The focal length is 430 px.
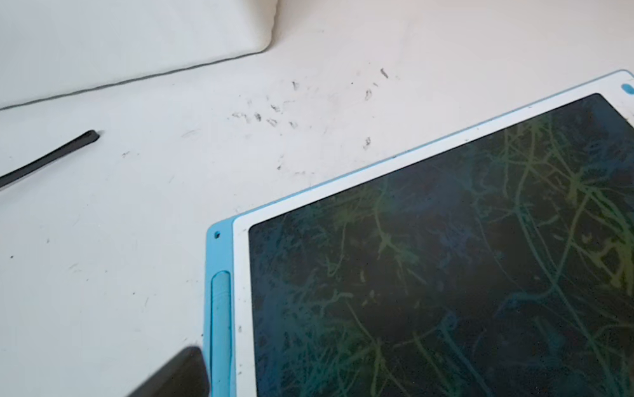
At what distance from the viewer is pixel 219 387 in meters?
0.222

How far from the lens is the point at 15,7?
323 mm

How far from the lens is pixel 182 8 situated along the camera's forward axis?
0.329 metres

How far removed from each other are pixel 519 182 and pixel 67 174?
319mm

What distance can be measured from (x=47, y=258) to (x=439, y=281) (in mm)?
244

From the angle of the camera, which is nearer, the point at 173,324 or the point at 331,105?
the point at 173,324

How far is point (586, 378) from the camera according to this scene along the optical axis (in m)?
0.168

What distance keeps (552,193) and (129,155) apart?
0.295 meters

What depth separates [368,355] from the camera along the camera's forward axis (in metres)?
0.206

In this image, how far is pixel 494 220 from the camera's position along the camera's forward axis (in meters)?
0.223

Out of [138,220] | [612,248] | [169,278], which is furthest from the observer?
[138,220]

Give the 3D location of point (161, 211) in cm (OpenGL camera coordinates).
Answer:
(-9.4, -0.5, -30.7)

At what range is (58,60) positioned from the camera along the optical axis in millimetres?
359

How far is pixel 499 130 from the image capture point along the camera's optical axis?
0.257 metres

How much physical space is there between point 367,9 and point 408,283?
26.9cm

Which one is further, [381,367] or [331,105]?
[331,105]

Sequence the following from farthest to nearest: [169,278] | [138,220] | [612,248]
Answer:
[138,220] → [169,278] → [612,248]

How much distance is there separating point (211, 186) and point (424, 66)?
0.572ft

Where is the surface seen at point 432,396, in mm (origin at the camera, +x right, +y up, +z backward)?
(51, -77, -187)

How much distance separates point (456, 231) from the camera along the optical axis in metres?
0.226

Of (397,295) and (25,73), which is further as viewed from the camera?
(25,73)

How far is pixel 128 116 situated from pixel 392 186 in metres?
0.233

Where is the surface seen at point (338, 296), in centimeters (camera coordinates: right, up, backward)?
(1.4, -4.5, -22.8)
